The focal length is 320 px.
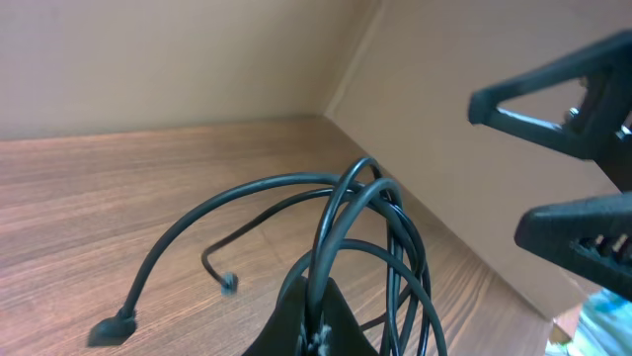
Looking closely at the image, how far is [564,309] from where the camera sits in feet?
2.296

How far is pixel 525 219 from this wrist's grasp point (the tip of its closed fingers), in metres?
0.076

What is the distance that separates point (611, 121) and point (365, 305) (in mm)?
453

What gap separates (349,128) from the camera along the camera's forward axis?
3.275 feet

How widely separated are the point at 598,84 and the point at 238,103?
0.702 m

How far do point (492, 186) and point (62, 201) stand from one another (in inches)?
32.96

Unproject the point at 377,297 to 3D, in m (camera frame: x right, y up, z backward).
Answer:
(0.108, -0.209, -0.565)

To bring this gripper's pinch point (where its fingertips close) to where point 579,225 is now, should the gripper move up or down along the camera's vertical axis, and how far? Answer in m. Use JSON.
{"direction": "up", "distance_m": 0.019}

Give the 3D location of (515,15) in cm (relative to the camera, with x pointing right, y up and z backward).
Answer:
(41.2, 33.8, -65.5)

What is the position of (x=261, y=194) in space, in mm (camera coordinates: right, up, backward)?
(-111, -31, -640)

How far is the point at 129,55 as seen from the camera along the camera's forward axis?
53.6 cm

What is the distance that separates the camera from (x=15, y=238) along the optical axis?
1.293 ft

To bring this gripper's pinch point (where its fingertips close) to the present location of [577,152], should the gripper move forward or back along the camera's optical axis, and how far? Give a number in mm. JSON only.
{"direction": "forward", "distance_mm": 85}

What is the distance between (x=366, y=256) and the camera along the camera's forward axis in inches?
24.81

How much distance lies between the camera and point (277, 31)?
0.698m

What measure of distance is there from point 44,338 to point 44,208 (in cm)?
18.7

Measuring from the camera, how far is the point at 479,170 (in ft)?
2.512

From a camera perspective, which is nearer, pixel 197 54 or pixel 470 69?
pixel 197 54

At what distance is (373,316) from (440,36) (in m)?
0.650

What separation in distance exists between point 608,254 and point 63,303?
483 mm

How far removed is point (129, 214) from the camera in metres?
0.485

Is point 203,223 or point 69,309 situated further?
point 203,223

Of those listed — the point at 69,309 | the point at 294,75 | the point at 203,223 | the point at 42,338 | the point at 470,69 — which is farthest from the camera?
the point at 294,75

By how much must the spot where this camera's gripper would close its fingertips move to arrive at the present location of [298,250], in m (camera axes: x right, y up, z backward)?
(-0.031, -0.094, -0.476)

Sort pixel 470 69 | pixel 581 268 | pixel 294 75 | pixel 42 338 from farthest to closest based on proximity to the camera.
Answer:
1. pixel 294 75
2. pixel 470 69
3. pixel 42 338
4. pixel 581 268

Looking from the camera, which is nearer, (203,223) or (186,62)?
(203,223)

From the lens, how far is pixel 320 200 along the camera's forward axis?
0.705 m
